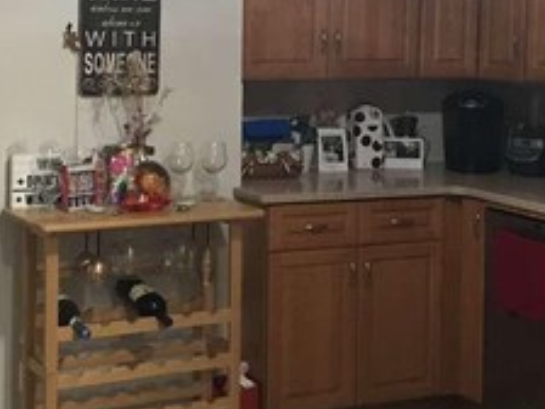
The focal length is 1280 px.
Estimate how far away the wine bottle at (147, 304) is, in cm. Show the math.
Edges: (115, 282), (172, 322)
Actual size ≈ 22.8 cm
Size in the image = sqrt((172 - 115)^2 + (322 - 282)^2) = 70 px
Depth = focal length * actual size / size in the image = 1280 * 22.8 / 70 = 416.9 cm
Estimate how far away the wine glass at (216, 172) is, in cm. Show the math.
Edges: (218, 139), (209, 197)
Actual size ≈ 20.1 cm
Size in the image = sqrt((218 - 209)^2 + (197 - 139)^2) = 59 px
Depth = focal length * actual size / size in the image = 1280 * 20.1 / 59 = 436.1 cm
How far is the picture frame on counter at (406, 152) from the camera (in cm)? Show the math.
Edges: (382, 154), (425, 154)
Actual size ≈ 17.6 cm
Size in the image = 425 - 382 = 43 px
Depth = focal length * actual size / size in the image = 1280 * 17.6 / 43 = 523.9 cm
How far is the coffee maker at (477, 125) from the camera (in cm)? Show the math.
Edges: (472, 86), (472, 174)
Actual size ≈ 34.7 cm
Size in the image = 174 - 86 = 88 px
Depth = focal length * actual size / size in the image = 1280 * 34.7 / 88 = 504.7 cm
